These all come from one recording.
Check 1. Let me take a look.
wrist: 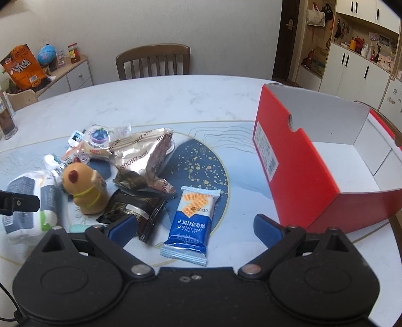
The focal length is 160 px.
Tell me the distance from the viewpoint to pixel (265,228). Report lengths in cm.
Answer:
About 10.8 cm.
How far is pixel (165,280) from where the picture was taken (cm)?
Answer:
4.9 cm or so.
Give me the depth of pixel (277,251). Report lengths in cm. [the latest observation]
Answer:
It's 6.4 cm away.
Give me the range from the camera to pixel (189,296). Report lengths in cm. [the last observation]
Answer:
Roughly 4.1 cm from the viewpoint.
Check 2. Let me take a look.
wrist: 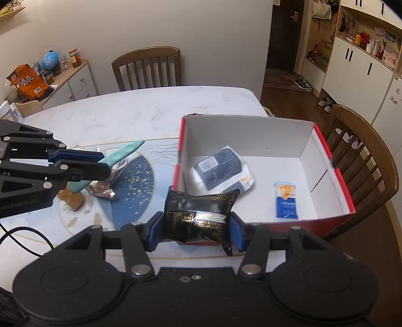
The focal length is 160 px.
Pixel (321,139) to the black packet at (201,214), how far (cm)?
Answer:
I get 27.6 cm.
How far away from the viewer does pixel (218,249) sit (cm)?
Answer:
About 23.7 cm from the camera.
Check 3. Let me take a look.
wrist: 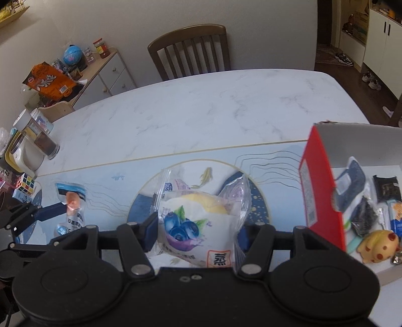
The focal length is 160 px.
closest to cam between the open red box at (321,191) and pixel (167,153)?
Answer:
the open red box at (321,191)
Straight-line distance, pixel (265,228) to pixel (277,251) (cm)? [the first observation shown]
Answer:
Roughly 4.7 cm in a straight line.
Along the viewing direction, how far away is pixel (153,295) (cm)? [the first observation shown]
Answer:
About 4.0 cm.
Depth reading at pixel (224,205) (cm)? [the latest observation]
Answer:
The depth is 11.7 cm.
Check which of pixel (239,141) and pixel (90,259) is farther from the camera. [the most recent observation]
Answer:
I think pixel (239,141).
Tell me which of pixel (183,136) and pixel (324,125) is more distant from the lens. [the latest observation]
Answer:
Pixel (183,136) is deeper.
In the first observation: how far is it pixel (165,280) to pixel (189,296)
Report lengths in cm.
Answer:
1.2 cm
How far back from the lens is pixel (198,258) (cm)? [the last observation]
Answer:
Estimated at 10.5 cm.
